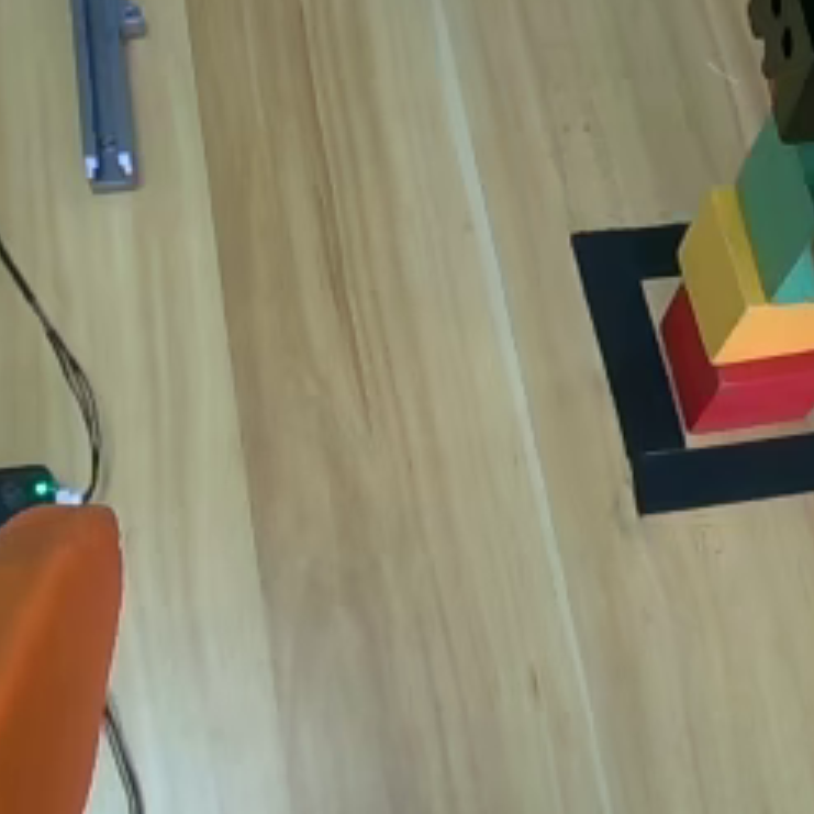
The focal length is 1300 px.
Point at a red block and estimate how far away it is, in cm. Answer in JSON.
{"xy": [776, 390], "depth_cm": 39.3}
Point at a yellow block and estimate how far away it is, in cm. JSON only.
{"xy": [739, 324], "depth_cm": 35.6}
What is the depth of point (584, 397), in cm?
41.9
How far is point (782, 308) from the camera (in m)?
0.344
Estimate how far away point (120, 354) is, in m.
0.414
